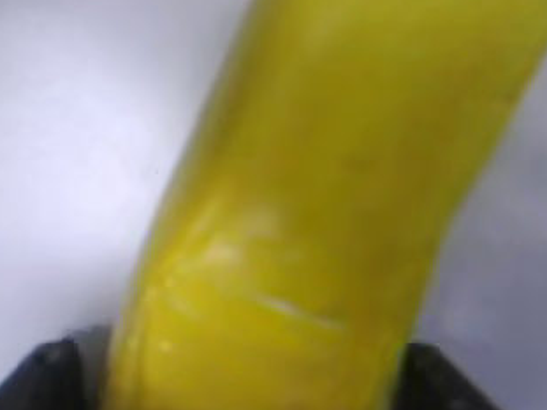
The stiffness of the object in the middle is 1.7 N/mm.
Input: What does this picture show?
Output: It shows a blurry close-up of a long, shiny yellow object that looks like a banana, in front of a pale surface.
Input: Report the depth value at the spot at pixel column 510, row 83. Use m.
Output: 0.109
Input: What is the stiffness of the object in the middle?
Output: Its stiffness is 1.7 N/mm.
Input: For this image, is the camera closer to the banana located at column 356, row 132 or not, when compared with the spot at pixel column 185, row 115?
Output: yes
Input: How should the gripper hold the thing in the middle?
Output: Grip it gently across its narrower width, since it may be soft and could bruise or slip.
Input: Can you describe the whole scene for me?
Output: A long, glossy yellow object, possibly a banana, fills the middle of the view and runs off the top and bottom edges. Behind it is a plain pale grey-white surface, and dark parts that are probably gripper fingers show in the two lower corners. The whole image is quite blurry.
